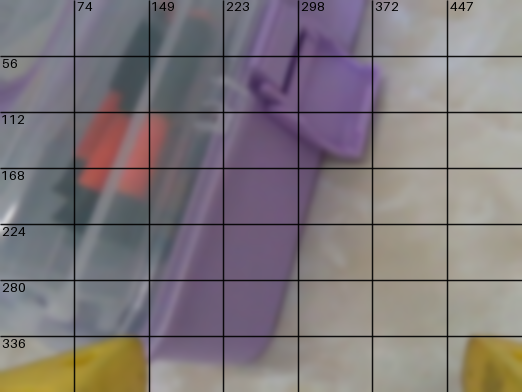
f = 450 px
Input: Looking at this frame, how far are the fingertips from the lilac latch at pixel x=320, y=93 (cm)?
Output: approx. 13.5 cm
